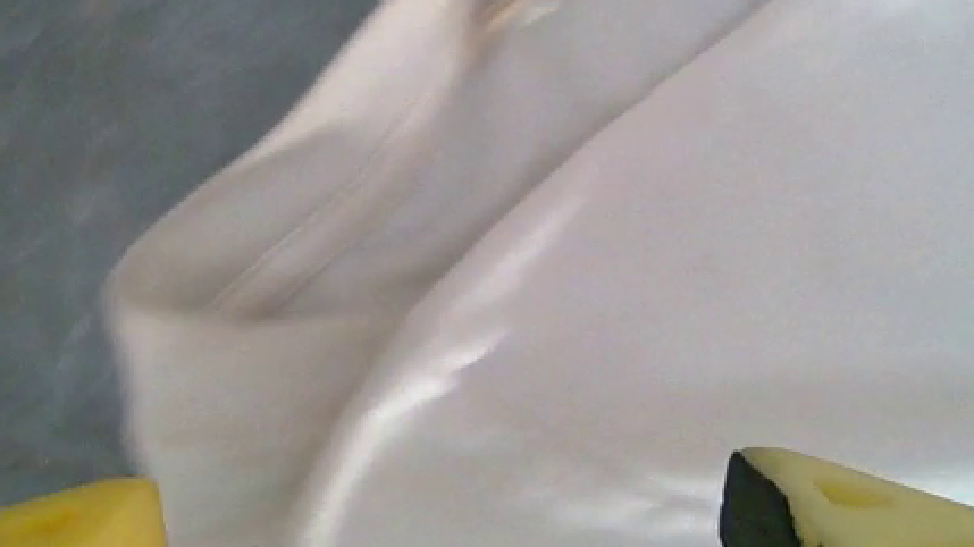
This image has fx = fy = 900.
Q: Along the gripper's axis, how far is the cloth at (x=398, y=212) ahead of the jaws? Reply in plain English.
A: For the fingertips to be even with the cloth at (x=398, y=212), the arm must advance 8.3 cm.
